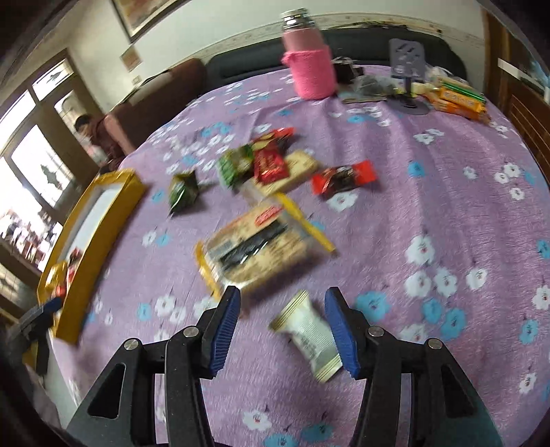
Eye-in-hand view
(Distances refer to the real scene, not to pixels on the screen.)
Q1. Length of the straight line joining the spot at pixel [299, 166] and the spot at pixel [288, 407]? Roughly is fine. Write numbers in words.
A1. Twenty-two centimetres.

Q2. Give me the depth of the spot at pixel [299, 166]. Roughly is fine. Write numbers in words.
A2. Twenty-two centimetres.

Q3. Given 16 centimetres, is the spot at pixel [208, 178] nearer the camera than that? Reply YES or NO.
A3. NO.

